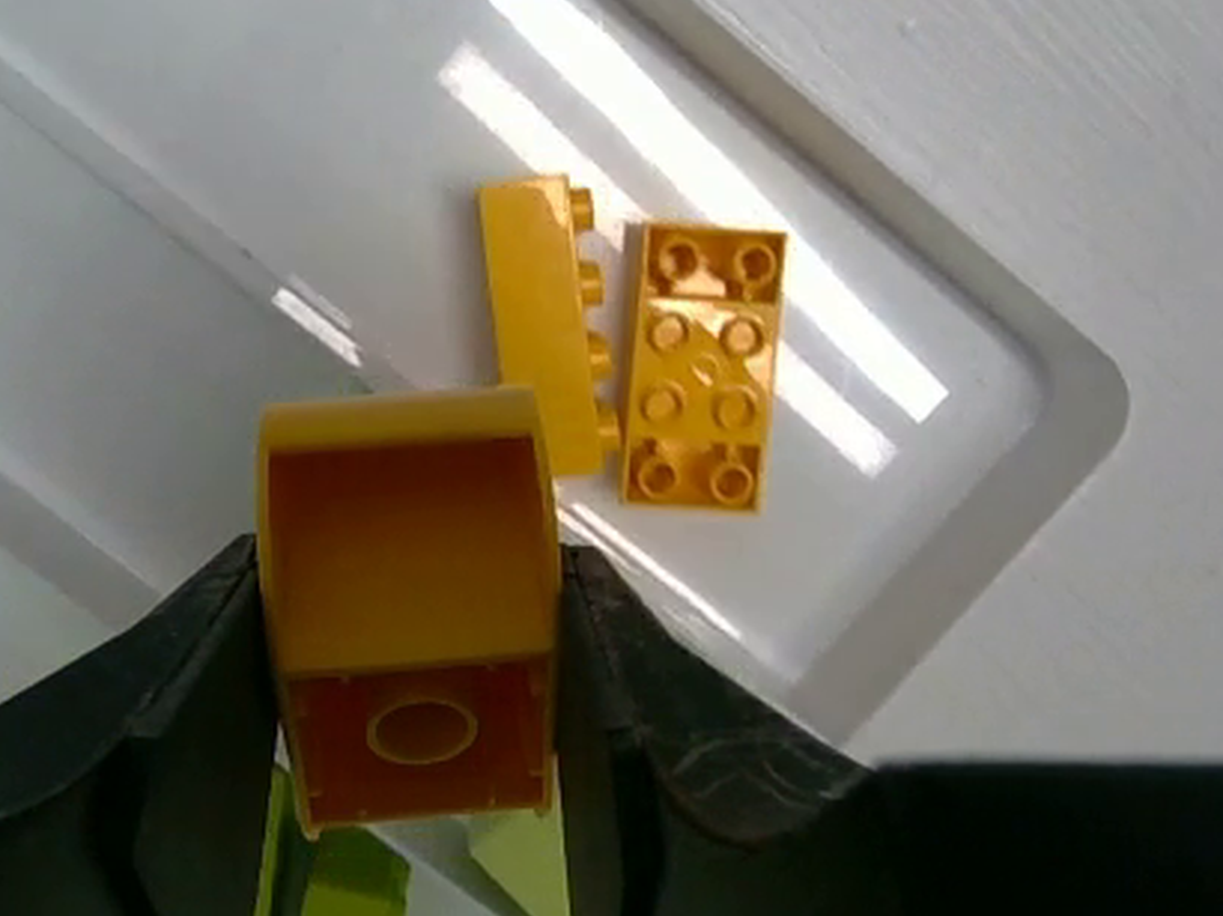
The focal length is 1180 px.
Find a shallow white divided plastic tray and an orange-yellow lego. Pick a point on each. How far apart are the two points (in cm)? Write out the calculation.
Shallow white divided plastic tray: at (132, 156), depth ≈ 27.2 cm
Orange-yellow lego: at (410, 532), depth ≈ 13.6 cm
Gap in the image plane ≈ 10.4 cm
Depth gap = 27.2 − 13.6 = 13.6 cm
Total distance = √(gap in the image plane² + depth gap²) = √(10.4² + 13.6²) = 17.1 cm
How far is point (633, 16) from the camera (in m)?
0.265
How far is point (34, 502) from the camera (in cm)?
28.6
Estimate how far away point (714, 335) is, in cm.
25.7
